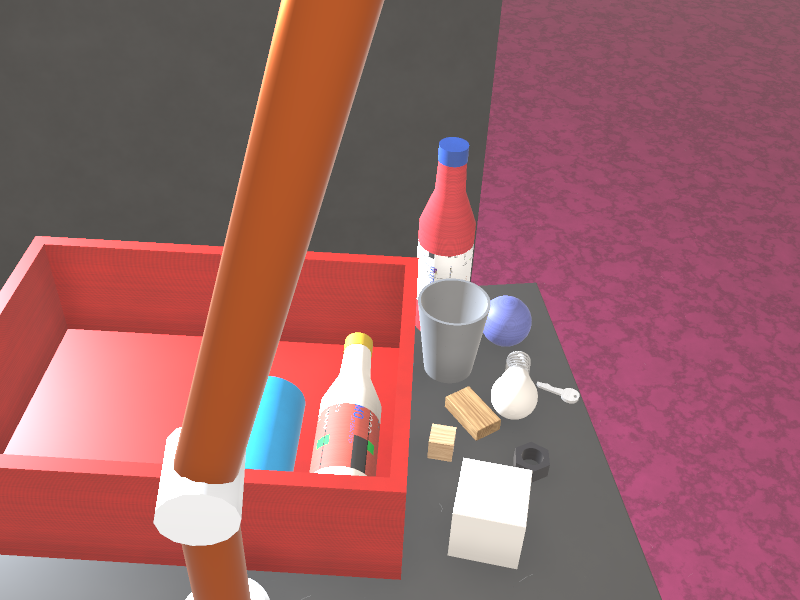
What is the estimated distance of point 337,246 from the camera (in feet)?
4.67

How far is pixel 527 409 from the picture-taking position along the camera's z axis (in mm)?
860

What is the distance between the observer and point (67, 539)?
724mm

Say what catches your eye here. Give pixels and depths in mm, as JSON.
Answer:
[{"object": "cube", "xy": [441, 442], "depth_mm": 827}, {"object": "ball", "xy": [507, 321], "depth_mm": 931}]

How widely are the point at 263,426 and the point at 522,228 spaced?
5.867 feet

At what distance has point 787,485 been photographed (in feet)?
5.86

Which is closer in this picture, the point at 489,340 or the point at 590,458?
the point at 590,458

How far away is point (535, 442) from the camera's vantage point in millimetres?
862

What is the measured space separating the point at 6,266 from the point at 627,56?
2.70 meters

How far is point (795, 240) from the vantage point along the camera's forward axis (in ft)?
8.10

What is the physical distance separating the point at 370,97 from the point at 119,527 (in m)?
0.76

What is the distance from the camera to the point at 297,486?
0.66m

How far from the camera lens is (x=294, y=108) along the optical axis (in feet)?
1.25

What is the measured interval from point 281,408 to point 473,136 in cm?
67.0

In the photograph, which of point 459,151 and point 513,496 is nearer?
point 513,496

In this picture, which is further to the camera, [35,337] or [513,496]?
[35,337]

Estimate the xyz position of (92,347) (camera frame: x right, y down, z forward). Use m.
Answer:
(-0.336, 0.052, 0.941)

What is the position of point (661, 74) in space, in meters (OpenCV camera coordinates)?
(0.999, -0.861, 3.289)
